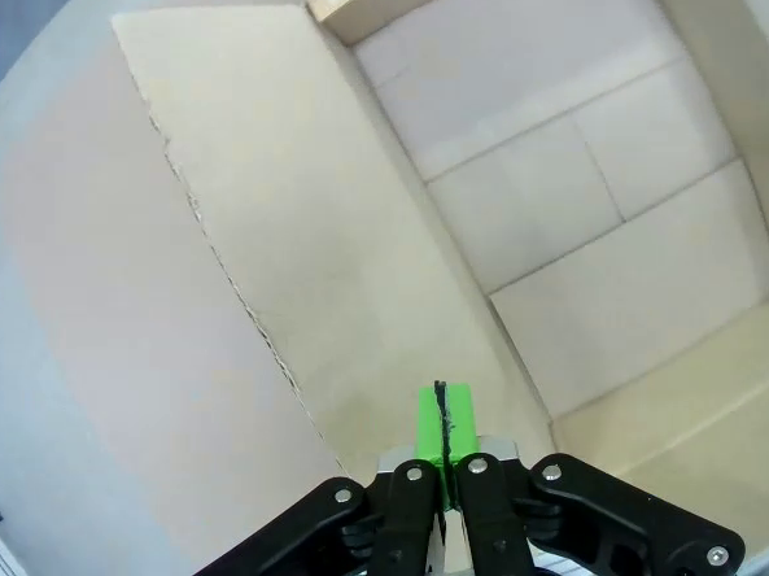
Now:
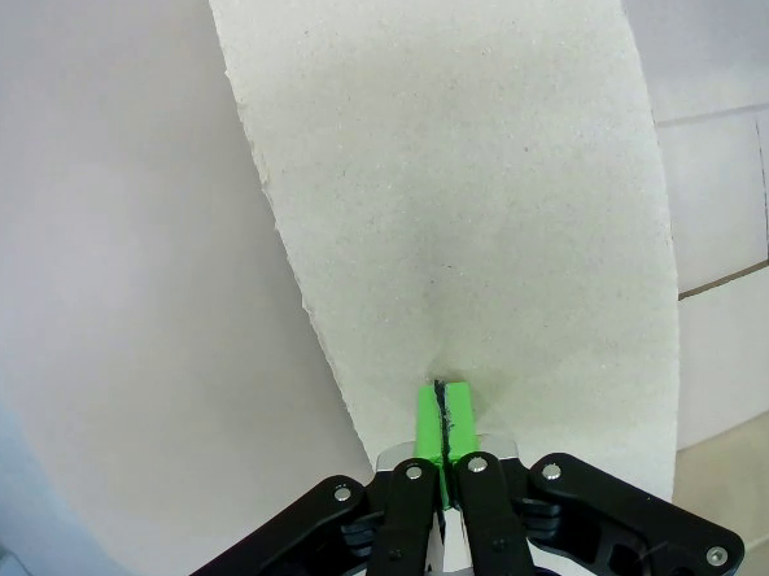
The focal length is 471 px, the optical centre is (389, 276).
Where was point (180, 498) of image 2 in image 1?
[206, 469]
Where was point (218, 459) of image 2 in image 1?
[225, 431]
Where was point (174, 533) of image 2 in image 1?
[206, 503]
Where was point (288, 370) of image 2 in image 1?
[255, 354]
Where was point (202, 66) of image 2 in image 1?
[170, 174]
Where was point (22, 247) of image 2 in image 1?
[83, 302]
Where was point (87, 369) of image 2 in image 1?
[133, 377]
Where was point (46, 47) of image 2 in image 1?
[78, 177]
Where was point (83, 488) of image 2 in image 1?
[139, 475]
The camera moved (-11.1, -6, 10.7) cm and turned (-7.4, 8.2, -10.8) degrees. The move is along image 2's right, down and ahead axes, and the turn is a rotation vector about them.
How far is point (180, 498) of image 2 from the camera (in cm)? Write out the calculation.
In image 1: (206, 469)
Lens distortion: too large to triangulate
Estimated depth ≈ 27.4 cm
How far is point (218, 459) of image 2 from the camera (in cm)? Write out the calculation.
In image 1: (225, 431)
Lens distortion: too large to triangulate
Estimated depth ≈ 26.4 cm
